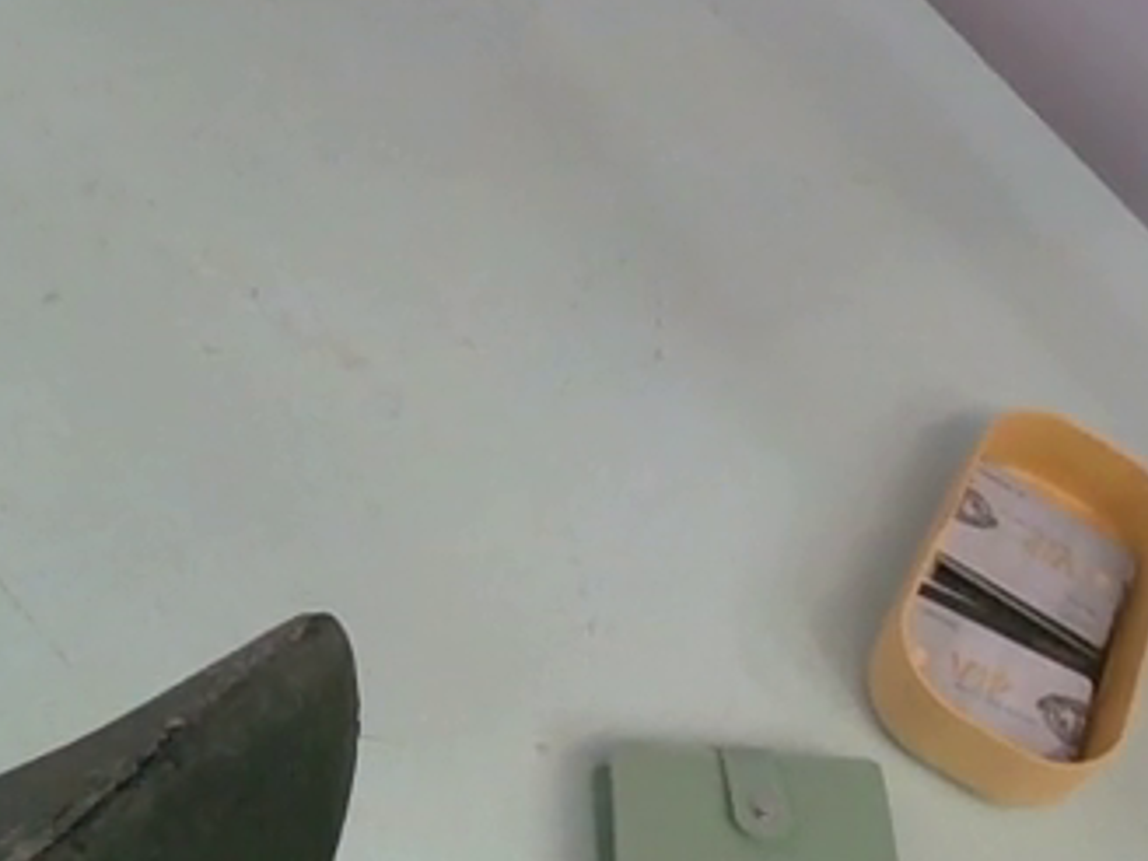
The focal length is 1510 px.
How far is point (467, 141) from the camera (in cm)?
73.2
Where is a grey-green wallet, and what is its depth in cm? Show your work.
Pixel: (750, 859)
Edges: (603, 854), (894, 854)
Size in pixels = 894 - 603 = 291 px
Actual size ~ 10.6 cm
Depth = focal length * actual size / size in pixels = 1510 * 10.6 / 291 = 55.0 cm
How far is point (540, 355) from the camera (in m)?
0.661
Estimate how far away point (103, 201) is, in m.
0.626
